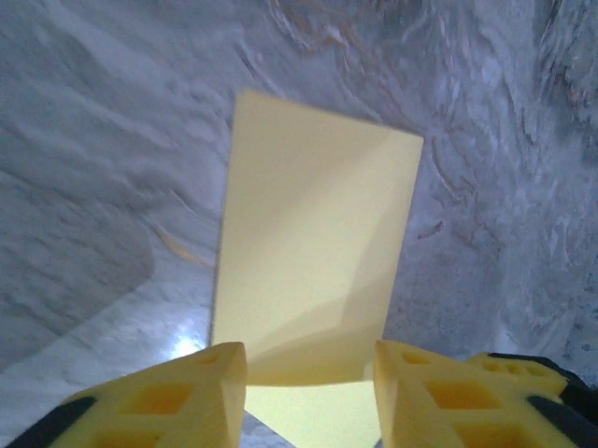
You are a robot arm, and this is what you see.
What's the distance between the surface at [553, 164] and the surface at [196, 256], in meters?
0.312m
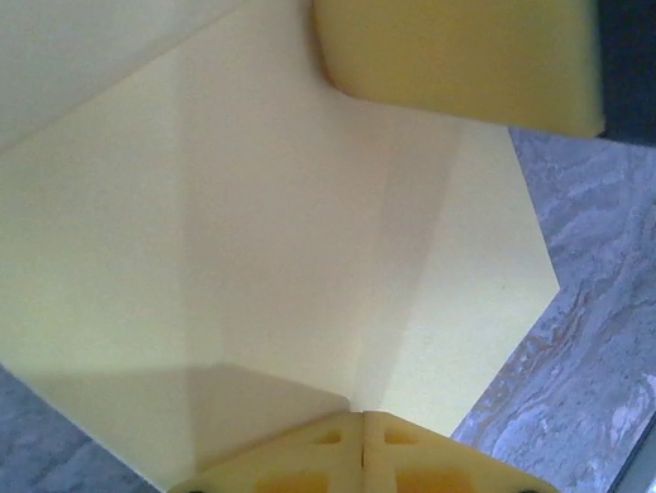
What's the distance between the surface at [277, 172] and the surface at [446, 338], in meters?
0.054m
